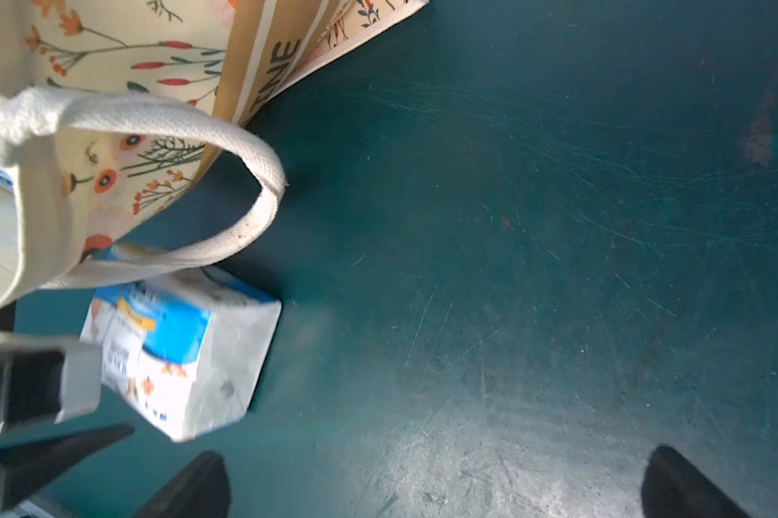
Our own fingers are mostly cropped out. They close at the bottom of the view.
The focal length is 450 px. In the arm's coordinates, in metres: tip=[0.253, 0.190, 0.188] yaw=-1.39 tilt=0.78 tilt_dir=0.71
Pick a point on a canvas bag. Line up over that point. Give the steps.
Canvas bag: pixel (191, 10)
Going straight down, the gripper lands at: (568, 388)
Gap right in the image ~ -0.137 m
Gap up in the image ~ 0.167 m
Image right, in the arm's axes = (cos(yaw), sin(yaw)) = (cos(-1.39), sin(-1.39)) = (0.180, -0.984)
Image up, in the arm's axes = (-sin(yaw), cos(yaw)) = (0.984, 0.180)
Move = gap right * image right + gap up * image up = -0.137 * (0.180, -0.984) + 0.167 * (0.984, 0.180) = (0.140, 0.165) m
New position = tip + move = (0.253, 0.190) + (0.140, 0.165) = (0.393, 0.355) m
Distance to move = sqrt(0.140**2 + 0.165**2) = 0.216 m
Lined up already (within 0.02 m)? 0.216 >= 0.02, so no
